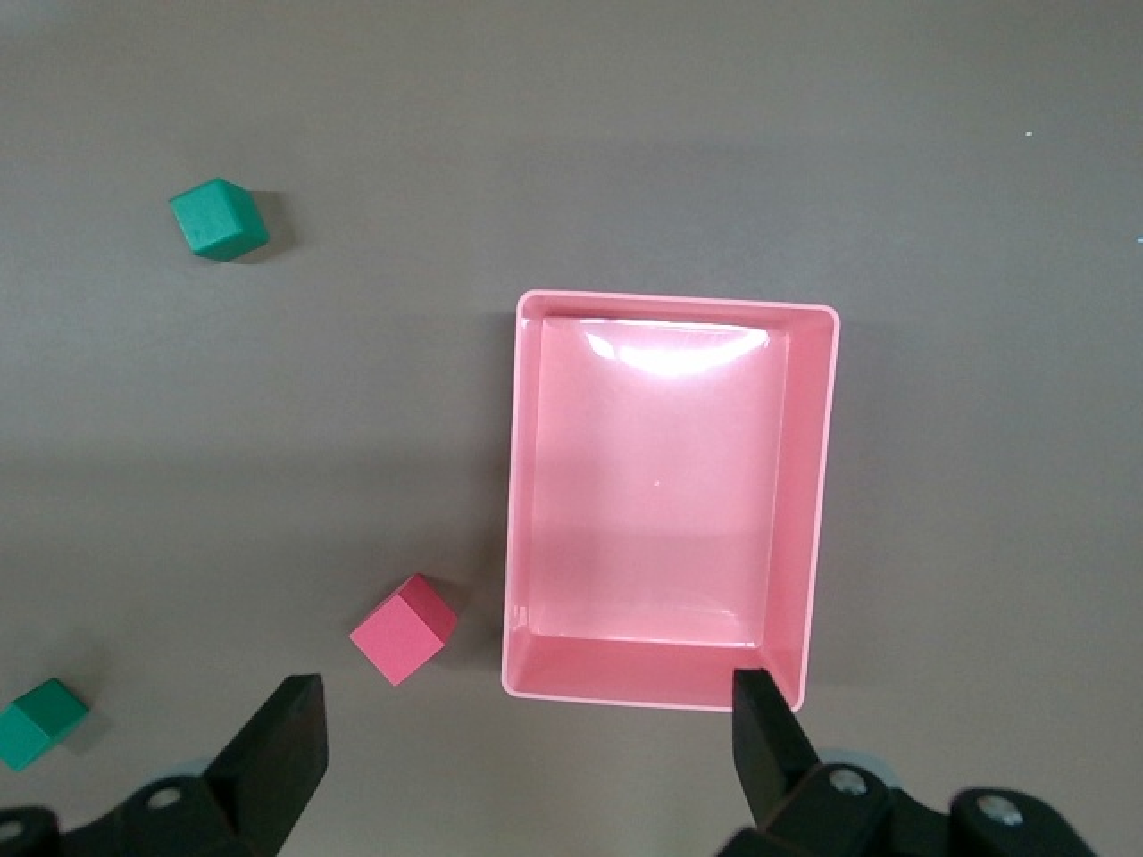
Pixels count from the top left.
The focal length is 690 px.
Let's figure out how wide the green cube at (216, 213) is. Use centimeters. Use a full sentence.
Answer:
The breadth of the green cube at (216, 213) is about 6.3 centimeters.
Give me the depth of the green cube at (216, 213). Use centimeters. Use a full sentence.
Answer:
Measured from the camera, the green cube at (216, 213) is 56.6 centimeters away.
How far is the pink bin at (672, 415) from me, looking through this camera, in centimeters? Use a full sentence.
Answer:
The range from the camera to the pink bin at (672, 415) is 61.9 centimeters.
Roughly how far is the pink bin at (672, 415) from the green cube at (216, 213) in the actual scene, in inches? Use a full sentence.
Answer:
As the crow flies, the pink bin at (672, 415) to the green cube at (216, 213) is 16.5 inches.
